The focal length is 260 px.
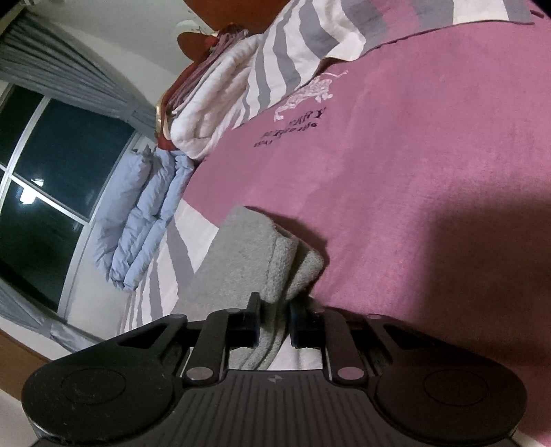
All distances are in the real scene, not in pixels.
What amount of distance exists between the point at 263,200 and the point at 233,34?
0.876 meters

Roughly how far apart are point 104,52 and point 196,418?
7.252ft

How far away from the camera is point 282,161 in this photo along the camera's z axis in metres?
0.263

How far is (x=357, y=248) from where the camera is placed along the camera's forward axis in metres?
0.132

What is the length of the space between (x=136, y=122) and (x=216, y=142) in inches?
41.55

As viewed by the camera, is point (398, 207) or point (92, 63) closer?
point (398, 207)

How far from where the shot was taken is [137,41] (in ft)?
3.568

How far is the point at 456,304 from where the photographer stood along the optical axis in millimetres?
80

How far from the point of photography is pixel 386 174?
0.140 m

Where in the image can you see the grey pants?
(255, 254)

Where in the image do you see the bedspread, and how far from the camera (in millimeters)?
[413,172], 125 millimeters

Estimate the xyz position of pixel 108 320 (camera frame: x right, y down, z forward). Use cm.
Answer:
(-126.1, 62.1, 153.3)

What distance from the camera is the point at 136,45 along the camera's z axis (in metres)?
1.146

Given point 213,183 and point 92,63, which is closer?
point 213,183

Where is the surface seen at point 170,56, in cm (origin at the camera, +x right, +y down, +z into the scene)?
(-66.9, -113.0, 119.0)

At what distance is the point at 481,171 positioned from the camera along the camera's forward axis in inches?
3.52

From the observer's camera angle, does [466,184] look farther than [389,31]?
No

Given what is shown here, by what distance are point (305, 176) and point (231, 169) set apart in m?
0.244

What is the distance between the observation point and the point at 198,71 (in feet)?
2.316
